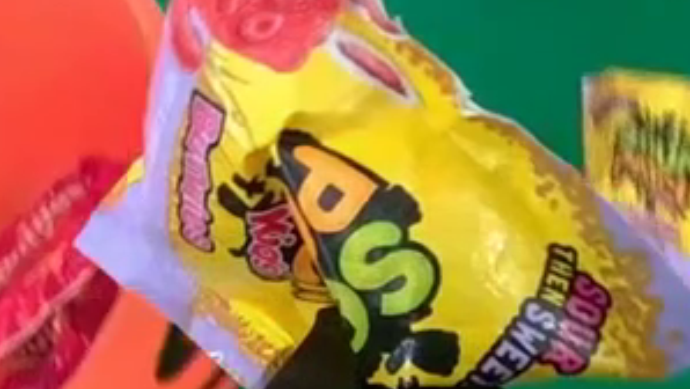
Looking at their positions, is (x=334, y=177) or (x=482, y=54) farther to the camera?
(x=482, y=54)

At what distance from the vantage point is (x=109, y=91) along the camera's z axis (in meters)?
0.268

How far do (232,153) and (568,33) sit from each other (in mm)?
238

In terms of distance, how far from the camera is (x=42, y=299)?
0.263m

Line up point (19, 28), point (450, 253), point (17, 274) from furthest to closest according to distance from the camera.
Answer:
point (17, 274) > point (19, 28) > point (450, 253)

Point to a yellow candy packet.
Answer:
(420, 235)

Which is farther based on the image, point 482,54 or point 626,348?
point 482,54

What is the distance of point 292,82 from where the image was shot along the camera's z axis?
9.2cm

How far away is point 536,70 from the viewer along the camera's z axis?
0.301m

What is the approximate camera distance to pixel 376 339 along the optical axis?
8.7cm

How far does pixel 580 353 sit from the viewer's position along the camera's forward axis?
3.44 inches

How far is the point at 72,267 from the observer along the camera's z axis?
26.8 cm

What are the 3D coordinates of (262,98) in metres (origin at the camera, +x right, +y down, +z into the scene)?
(-0.010, -0.012, 0.092)

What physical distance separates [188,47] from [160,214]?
2.6 cm

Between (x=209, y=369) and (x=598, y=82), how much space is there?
0.588 feet

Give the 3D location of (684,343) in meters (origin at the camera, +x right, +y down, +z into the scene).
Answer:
(0.040, 0.018, 0.093)

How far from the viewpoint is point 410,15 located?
12.66 inches
